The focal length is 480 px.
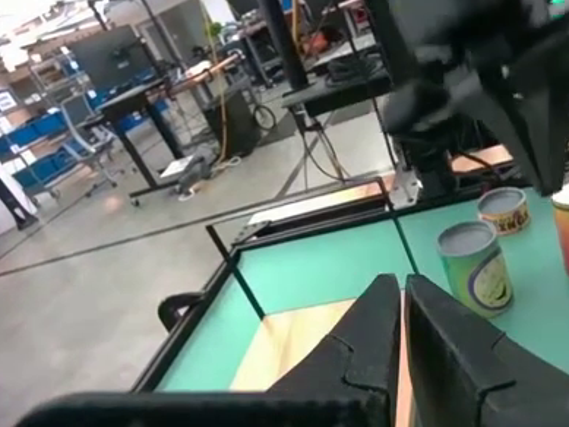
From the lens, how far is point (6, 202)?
18.085ft

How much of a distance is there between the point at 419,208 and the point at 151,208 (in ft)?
13.426

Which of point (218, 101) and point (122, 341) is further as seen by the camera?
point (218, 101)

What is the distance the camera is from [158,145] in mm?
5514

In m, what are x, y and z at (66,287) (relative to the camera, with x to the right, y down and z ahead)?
(-1.571, 0.541, 3.741)

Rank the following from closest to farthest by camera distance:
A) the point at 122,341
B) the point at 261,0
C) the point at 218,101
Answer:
1. the point at 261,0
2. the point at 122,341
3. the point at 218,101

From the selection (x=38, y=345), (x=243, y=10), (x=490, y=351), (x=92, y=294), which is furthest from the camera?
(x=243, y=10)

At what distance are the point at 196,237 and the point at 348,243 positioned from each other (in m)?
2.854

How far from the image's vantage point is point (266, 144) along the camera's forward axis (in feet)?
15.606

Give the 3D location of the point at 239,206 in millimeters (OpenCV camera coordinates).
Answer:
(-321, -50, 3610)

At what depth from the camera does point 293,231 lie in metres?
0.817

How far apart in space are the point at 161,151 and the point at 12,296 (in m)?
2.045

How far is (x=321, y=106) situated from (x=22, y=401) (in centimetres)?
237.4

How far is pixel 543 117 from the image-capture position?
10.25 inches

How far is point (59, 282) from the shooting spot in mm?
3877

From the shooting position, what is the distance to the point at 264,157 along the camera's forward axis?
445.3 cm

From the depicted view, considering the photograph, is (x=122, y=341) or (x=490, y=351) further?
(x=122, y=341)

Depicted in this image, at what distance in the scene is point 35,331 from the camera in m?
3.313

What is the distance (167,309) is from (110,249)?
11.464 feet

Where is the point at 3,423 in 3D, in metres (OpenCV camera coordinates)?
(-1.339, 1.015, 2.512)

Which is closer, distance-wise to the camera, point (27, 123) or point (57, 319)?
point (57, 319)

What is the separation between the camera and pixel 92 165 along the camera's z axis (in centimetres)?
576.2

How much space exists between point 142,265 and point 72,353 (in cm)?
79.5
